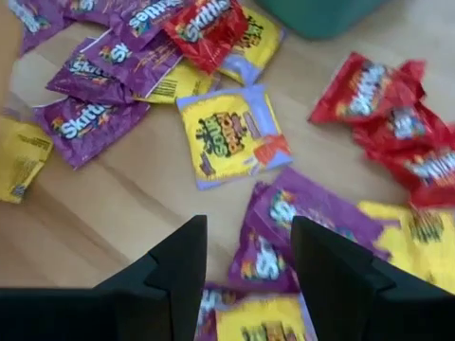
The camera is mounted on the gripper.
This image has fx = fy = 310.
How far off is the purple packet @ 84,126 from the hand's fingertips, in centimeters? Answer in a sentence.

From the fingertips, the distance to the purple packet @ 84,126 comes to 20.6 centimeters.

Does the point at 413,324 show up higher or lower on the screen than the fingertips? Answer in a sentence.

The point at 413,324 is lower in the shot.

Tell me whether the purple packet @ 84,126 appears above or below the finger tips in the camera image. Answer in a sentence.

The purple packet @ 84,126 appears above the finger tips in the camera image.

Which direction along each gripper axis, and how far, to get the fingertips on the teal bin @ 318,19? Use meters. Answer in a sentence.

In the gripper frame, the offset from the fingertips to the teal bin @ 318,19 is 0.075 meters right, 0.088 meters up and 0.200 meters forward.

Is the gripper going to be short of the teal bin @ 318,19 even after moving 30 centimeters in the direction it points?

no

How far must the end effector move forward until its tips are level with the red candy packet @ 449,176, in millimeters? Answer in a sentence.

The axial distance from the jaws to the red candy packet @ 449,176 is 107 millimeters.

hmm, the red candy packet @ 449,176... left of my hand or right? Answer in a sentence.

To center on the red candy packet @ 449,176, the arm must translate right.

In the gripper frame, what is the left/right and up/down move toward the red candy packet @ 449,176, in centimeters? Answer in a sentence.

The sideways and vertical offset from the gripper's axis to the red candy packet @ 449,176 is 15.3 centimeters right and 2.3 centimeters down.

